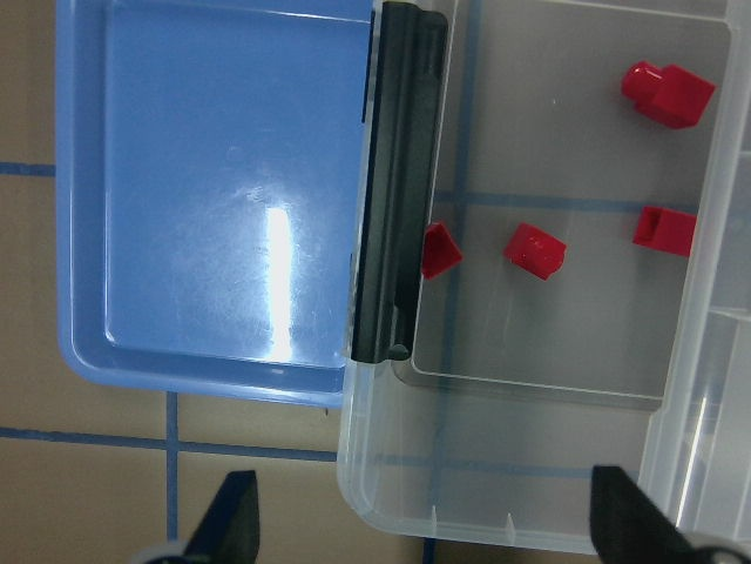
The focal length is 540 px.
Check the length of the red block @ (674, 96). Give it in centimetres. 6.1 cm
